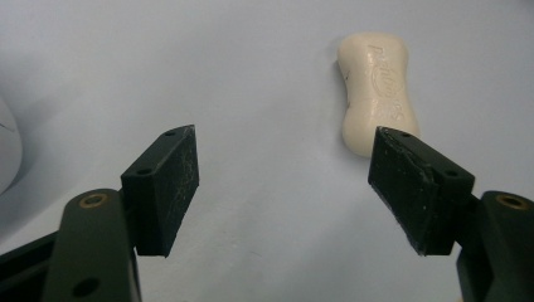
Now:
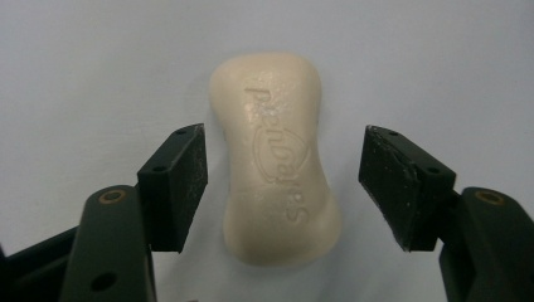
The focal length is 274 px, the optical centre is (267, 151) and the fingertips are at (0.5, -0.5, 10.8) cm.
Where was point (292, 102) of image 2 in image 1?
[395, 56]
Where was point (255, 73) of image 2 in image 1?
[373, 38]
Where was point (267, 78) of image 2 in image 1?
[381, 41]
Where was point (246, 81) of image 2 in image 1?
[368, 41]
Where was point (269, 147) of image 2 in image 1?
[381, 77]
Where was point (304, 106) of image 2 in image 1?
[402, 59]
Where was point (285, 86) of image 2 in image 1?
[391, 47]
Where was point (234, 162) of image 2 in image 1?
[358, 85]
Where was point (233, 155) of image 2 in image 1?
[357, 81]
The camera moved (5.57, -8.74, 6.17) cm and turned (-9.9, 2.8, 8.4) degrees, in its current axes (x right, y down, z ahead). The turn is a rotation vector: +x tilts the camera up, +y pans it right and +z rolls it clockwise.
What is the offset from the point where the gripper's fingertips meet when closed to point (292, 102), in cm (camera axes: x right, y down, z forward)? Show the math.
In image 1: (395, 56)
Lens distortion: small
Corrected for the turn = (395, 56) rotated by (9.9, -2.8, -8.4) degrees = (369, -17)
Parallax in y = -17 − 102 = -119 px
Pixels from centre = -17 − 151 = -168 px
Depth = (focal length × move down − pixels from centre × move ahead) / parallax = (274 × (-8.74) − (-168) × 6.17) / (-119) = (-2394.76 − (-1036.56)) / (-119) = -1358.2 / (-119) = 11.4 cm
Right of the camera = (x − centre x) × depth / focal length = (292 − 267) × 11.4 / 274 = 1.0 cm
Down from the camera = (y − centre y) × depth / focal length = (102 − 151) × 11.4 / 274 = -2.0 cm
Offset = (right, down, depth) − fingertips = (1.0, -2.0, 11.4) − (0.5, -0.5, 10.8) = (0.5, -1.5, 0.6) cm
Is that point where the fingertips would close? maybe
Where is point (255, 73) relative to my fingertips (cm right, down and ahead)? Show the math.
In image 1: (373, 38)
Lens distortion: small
Corrected for the turn = (373, 38) rotated by (9.9, -2.8, -8.4) degrees = (345, -35)
Parallax in y = -35 − 73 = -108 px
Pixels from centre = -35 − 151 = -186 px
Depth = (focal length × move down − pixels from centre × move ahead) / parallax = (274 × (-8.74) − (-186) × 6.17) / (-108) = (-2394.76 − (-1147.62)) / (-108) = -1247.14 / (-108) = 11.5 cm
Right of the camera = (x − centre x) × depth / focal length = (255 − 267) × 11.5 / 274 = -0.5 cm
Down from the camera = (y − centre y) × depth / focal length = (73 − 151) × 11.5 / 274 = -3.3 cm
Offset = (right, down, depth) − fingertips = (-0.5, -3.3, 11.5) − (0.5, -0.5, 10.8) = (-1.0, -2.8, 0.7) cm
Is that point where the fingertips would close? no
